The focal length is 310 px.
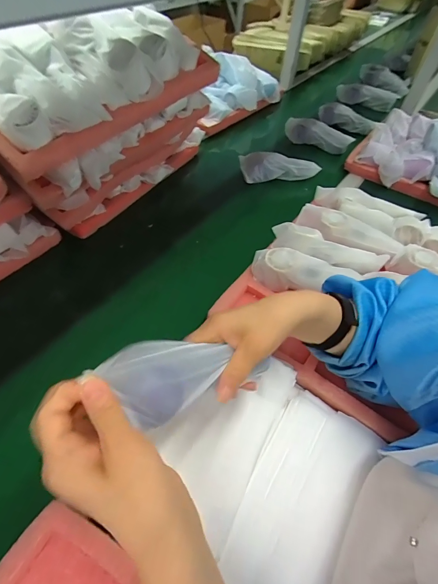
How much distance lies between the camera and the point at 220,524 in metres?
0.304

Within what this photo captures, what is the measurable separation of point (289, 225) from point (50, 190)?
408mm

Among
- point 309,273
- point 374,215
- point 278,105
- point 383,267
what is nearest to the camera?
point 309,273

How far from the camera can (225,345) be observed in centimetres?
28.8

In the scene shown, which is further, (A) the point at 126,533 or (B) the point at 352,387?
(B) the point at 352,387

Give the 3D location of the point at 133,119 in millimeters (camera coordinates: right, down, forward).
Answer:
(-147, -297, 517)

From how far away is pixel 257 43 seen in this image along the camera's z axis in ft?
3.974

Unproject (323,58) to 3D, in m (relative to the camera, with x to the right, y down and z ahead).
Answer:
(0.503, -1.121, 1.468)

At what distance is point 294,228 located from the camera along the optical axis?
53.3cm

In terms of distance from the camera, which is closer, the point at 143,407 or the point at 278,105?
the point at 143,407

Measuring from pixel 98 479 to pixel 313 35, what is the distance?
1673 millimetres

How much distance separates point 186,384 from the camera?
0.256 meters

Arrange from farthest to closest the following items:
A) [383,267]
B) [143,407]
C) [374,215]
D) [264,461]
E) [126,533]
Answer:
[374,215] > [383,267] > [264,461] > [143,407] > [126,533]

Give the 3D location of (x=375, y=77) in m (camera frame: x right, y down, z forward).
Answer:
(0.637, -0.880, 1.257)

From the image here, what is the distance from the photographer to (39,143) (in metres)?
0.433

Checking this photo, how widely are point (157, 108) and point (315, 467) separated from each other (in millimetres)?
608

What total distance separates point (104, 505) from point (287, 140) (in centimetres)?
99.6

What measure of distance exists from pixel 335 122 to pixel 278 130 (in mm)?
202

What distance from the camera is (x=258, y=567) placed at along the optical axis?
11.21 inches

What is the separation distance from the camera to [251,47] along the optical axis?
1159 millimetres

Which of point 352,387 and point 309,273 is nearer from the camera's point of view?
point 352,387

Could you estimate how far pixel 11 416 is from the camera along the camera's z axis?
2.019 feet

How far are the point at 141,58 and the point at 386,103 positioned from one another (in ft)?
3.478
